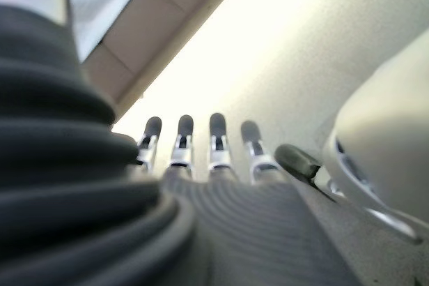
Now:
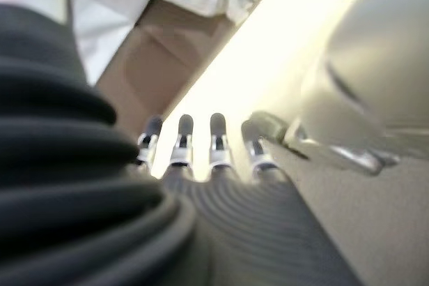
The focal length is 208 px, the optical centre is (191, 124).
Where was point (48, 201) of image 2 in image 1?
on the gripper
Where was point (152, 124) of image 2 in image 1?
on the gripper
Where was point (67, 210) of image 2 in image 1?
on the gripper
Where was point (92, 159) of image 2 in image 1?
on the gripper
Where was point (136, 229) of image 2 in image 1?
on the gripper
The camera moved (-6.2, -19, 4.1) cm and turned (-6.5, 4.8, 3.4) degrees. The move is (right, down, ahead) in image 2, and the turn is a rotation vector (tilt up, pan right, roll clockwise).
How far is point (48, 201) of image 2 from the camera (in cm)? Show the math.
In image 1: it moves with the camera, so can't triangulate
Estimated depth ≈ 4.6 cm
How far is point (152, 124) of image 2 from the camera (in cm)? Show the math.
In image 1: it moves with the camera, so can't triangulate
Estimated depth ≈ 13.0 cm
